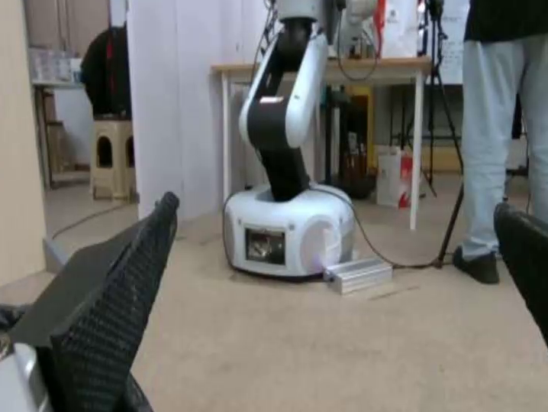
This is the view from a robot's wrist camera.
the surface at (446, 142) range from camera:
333 centimeters.
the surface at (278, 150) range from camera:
133 centimeters.
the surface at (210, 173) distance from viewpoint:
229 centimeters.
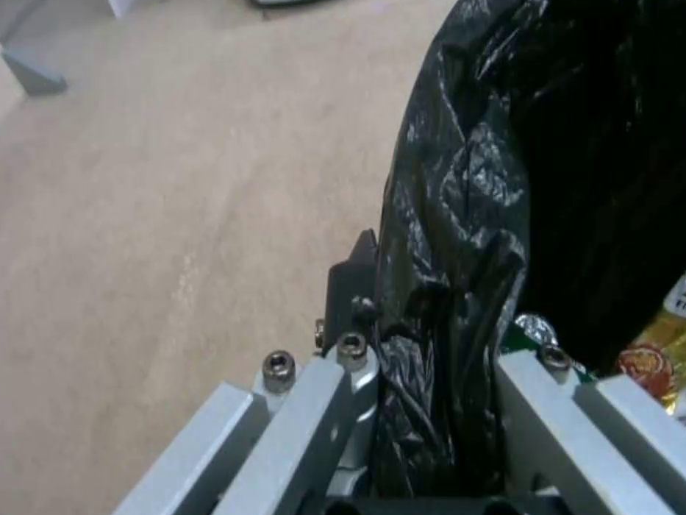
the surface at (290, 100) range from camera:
86 centimeters.
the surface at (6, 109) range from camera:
110 centimeters.
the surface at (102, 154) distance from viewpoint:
88 centimeters.
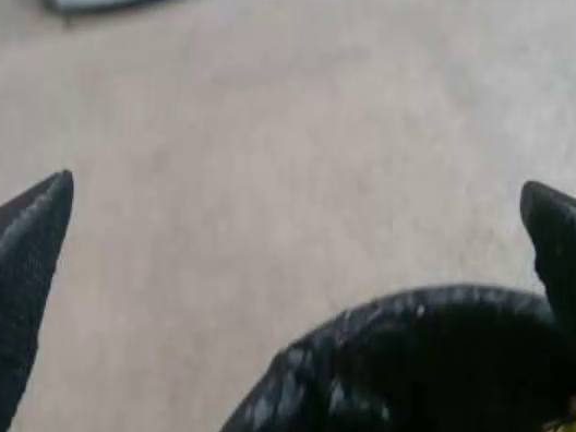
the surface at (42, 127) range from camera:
91 centimeters.
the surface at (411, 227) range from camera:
70 centimeters.
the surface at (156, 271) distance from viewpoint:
68 centimeters.
